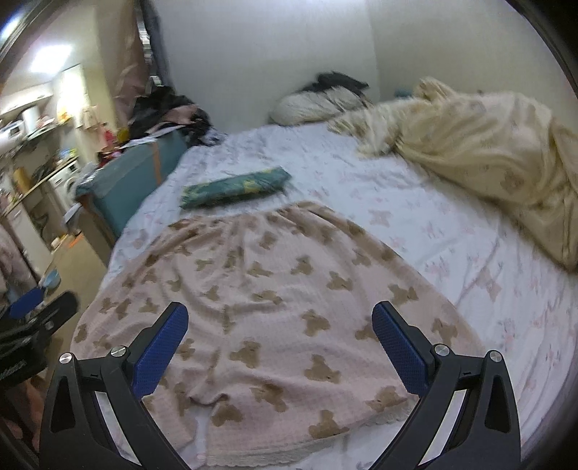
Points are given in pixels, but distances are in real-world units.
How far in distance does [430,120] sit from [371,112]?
431mm

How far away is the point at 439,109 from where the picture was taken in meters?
0.44

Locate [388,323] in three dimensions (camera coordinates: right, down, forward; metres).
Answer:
(0.049, 0.038, 0.088)

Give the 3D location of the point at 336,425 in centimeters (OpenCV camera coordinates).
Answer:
(6.0, 20.2, 17.5)

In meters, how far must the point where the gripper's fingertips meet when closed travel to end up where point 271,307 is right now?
0.20

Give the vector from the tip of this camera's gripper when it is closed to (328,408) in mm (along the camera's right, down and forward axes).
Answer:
(52, 150, 62)

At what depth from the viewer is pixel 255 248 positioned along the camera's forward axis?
1.409 ft

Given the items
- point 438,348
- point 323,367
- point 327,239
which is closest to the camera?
point 438,348

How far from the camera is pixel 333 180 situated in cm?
59.1

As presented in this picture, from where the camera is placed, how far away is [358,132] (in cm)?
96.1

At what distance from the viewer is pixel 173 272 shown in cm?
41.3

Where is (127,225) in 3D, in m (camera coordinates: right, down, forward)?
(-0.461, -0.045, 0.555)

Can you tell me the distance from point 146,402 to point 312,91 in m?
1.68

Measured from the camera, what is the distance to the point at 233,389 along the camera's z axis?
0.22 metres

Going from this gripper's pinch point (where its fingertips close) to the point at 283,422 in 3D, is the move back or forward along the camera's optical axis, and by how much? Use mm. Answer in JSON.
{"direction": "forward", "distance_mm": 57}

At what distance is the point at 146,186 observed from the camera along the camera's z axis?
2.309ft

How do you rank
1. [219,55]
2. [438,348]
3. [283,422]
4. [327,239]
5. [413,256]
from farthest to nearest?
[219,55] > [327,239] > [413,256] > [283,422] > [438,348]

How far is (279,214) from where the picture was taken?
0.50 m

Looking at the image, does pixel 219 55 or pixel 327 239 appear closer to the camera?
pixel 327 239

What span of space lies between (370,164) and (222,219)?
499 mm

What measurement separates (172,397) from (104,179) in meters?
0.57

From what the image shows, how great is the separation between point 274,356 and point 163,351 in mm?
214

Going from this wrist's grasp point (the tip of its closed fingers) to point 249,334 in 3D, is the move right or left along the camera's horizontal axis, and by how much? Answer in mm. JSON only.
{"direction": "left", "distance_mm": 46}

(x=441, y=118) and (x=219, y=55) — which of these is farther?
(x=219, y=55)

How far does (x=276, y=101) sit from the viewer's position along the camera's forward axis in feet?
4.44

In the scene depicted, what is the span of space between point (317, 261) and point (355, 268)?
6.9 centimetres

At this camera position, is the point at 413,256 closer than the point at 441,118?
Yes
